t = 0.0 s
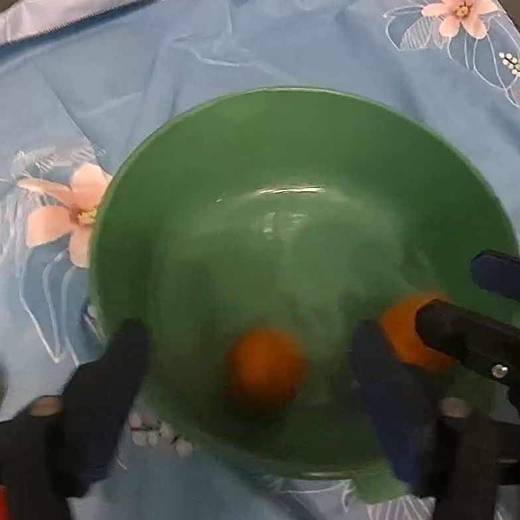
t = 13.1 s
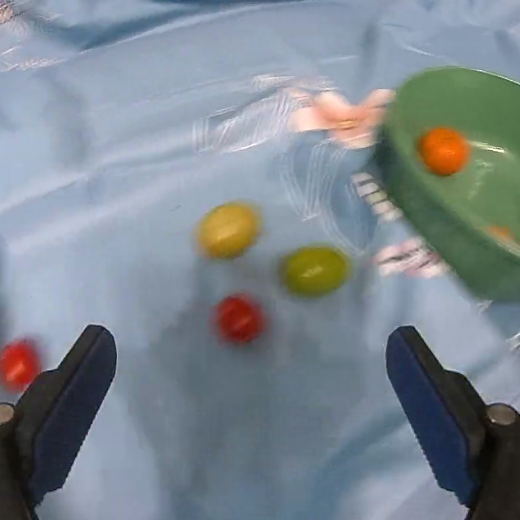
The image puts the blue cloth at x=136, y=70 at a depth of 0.417 m.
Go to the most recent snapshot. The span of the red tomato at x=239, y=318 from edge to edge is 0.028 m.
